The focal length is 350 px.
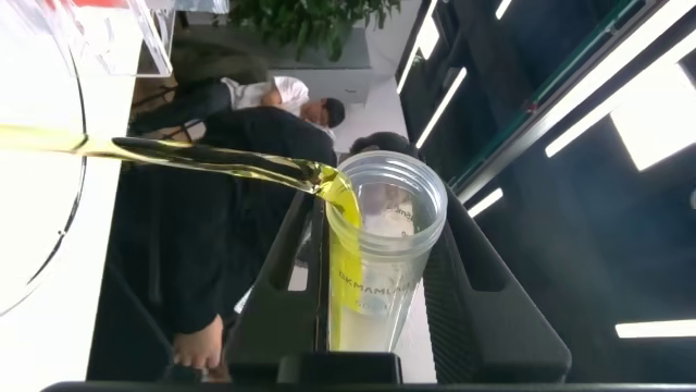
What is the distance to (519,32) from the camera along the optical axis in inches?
156.50

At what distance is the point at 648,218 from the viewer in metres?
2.954

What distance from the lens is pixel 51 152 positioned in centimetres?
23.5

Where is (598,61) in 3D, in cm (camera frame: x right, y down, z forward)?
(198.8, -108.4, 273.5)

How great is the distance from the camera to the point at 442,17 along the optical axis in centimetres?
501.4

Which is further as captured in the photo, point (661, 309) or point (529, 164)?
point (529, 164)

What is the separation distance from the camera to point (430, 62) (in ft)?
17.751

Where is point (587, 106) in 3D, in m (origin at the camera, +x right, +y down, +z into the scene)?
(2.231, -0.861, 3.211)

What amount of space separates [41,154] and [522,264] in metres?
4.617

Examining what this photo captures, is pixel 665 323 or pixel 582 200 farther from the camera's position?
pixel 582 200

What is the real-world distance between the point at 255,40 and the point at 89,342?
3227 mm

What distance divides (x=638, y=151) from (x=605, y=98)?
56.0 centimetres

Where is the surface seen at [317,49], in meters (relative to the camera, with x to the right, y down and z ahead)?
(-0.261, -1.406, 3.296)

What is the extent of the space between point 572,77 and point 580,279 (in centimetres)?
194.6

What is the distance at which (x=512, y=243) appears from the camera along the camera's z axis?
428.4 cm

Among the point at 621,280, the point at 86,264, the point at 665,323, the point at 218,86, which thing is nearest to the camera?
the point at 86,264

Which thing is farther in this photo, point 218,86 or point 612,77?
point 612,77

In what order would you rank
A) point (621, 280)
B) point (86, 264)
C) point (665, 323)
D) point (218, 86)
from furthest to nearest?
point (621, 280), point (665, 323), point (218, 86), point (86, 264)

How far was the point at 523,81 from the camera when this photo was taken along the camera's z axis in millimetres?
3974

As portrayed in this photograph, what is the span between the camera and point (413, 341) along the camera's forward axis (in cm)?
286.9

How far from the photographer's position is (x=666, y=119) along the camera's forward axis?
2525 millimetres

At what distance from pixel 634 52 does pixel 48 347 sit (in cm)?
355.7

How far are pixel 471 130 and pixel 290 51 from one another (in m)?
2.706
